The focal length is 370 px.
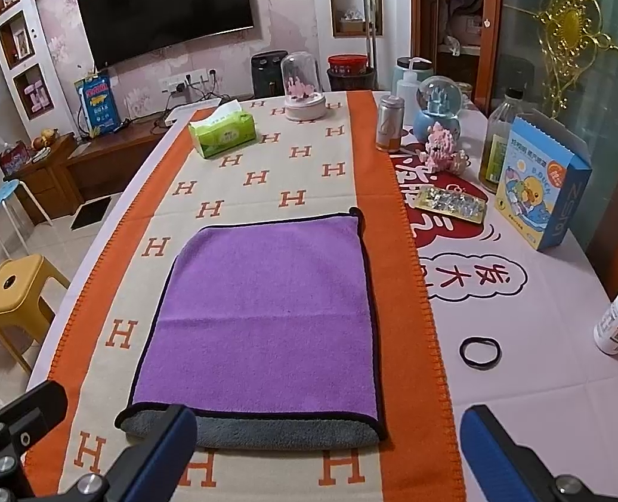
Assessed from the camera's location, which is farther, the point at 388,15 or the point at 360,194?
the point at 388,15

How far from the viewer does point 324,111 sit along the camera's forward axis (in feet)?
2.92

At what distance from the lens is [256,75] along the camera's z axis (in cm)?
194.0

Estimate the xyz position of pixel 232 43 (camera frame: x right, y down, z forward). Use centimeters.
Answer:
(-48.6, -133.0, 200.9)

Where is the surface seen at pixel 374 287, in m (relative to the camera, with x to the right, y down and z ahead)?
(0.086, 0.046, 0.468)

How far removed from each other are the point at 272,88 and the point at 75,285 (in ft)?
5.67

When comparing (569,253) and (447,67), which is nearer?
(569,253)

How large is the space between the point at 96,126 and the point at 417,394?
2.69m

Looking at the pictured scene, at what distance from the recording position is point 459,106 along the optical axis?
2.214ft

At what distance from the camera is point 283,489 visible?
29.5 cm

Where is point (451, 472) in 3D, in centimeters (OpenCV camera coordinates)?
(13.8, 21.1, 28.5)

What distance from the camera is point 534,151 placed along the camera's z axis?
0.44 meters

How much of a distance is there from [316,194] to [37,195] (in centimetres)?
245.6

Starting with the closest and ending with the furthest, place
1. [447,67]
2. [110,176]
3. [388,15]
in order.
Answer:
[447,67] → [388,15] → [110,176]

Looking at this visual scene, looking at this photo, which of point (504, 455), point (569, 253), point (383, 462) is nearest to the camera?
point (504, 455)

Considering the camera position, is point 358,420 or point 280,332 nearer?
point 358,420

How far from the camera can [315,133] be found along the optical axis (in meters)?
0.82

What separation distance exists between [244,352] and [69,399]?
262 mm

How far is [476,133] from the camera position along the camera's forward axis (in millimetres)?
795

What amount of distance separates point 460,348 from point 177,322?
35.8 cm

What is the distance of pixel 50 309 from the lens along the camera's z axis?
4.766ft

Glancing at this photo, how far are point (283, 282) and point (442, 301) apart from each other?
0.690 feet

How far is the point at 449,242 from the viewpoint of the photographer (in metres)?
0.52
